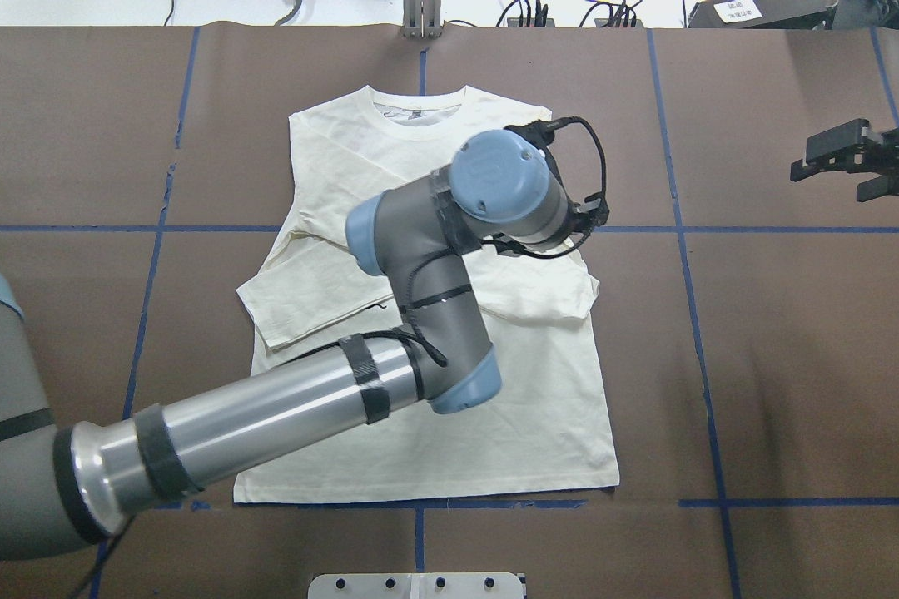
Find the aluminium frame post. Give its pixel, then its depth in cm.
(422, 19), 99.1 cm
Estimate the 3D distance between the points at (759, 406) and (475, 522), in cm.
42.5
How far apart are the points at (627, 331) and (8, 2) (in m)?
1.380
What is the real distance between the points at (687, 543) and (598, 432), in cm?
17.1
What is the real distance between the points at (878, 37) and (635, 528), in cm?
96.8
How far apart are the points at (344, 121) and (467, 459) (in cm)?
57.6
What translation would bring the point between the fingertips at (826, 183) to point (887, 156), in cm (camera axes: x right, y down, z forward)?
-0.4, -0.7, -9.4
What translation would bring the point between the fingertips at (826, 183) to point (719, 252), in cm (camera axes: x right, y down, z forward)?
-0.5, 5.9, 23.7
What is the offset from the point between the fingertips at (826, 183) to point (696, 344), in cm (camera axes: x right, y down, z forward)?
-6.5, 19.5, 18.2
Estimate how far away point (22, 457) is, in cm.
41.9
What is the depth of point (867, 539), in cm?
74.8
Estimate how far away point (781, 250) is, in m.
0.892
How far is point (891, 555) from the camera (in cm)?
74.4
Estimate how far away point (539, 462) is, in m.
0.776
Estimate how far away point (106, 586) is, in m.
0.714
